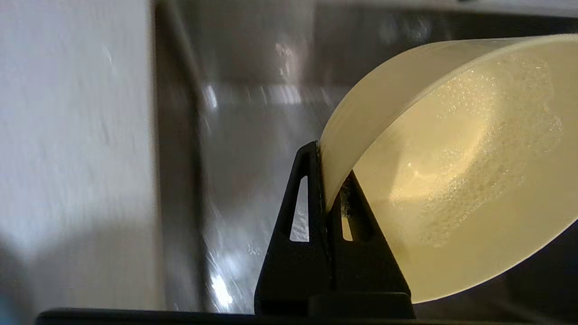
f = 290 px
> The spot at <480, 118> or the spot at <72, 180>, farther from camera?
The spot at <72, 180>.
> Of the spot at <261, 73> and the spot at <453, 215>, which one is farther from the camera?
The spot at <261, 73>.
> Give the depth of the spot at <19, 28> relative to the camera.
213 mm.
